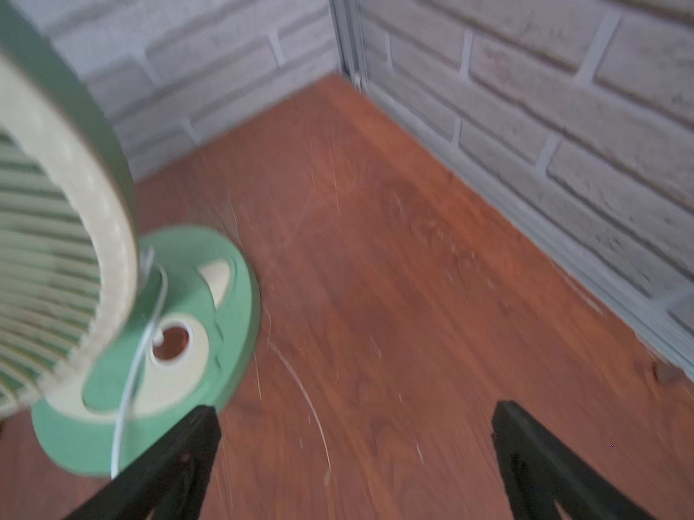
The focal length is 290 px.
### Estimate how far from the lens the spot at pixel (504,111) is. Tell me briefly.
It's roughly 289 mm from the lens.

### Need depth of the spot at pixel (92,407) from the camera. Tell me briefly.
Estimated at 255 mm.

### how far is it the spot at pixel (422,400) to the spot at pixel (53,448)
Tell me briefly.
I'd say 299 mm.

### Depth estimate for the spot at pixel (532,407), please. Tell me briefly.
211 mm.

### Which one is deeper in the image, the spot at pixel (422,400) or the spot at pixel (140,80)? Tell me briefly.
It would be the spot at pixel (140,80).

### What's the additional depth of the spot at pixel (53,448) compared with the spot at pixel (659,461)? Tell me briefly.
That's about 62 mm.

### need distance the spot at pixel (659,461) to the spot at pixel (532,407)
Tell me briefly.
Straight line: 78 mm.

